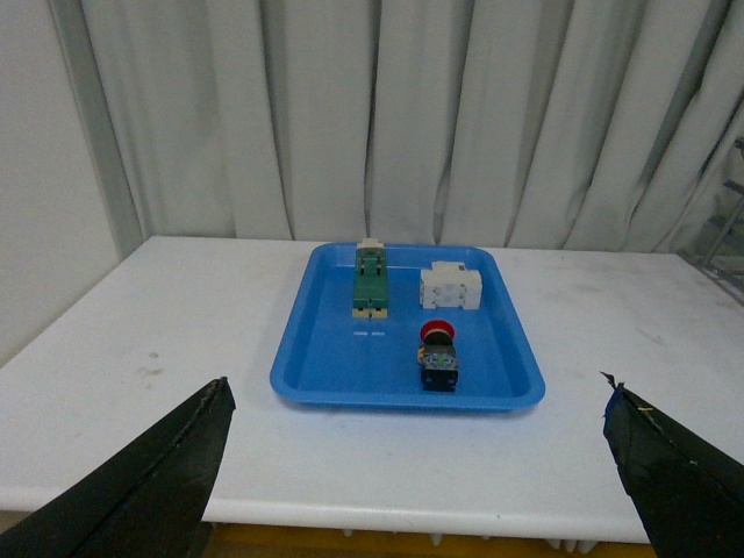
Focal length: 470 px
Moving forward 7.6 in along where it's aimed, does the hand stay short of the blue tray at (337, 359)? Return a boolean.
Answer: true
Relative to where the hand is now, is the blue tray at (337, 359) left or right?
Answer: left
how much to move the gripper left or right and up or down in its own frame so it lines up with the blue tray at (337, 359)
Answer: 1.8 in to the left; 9.9 in down
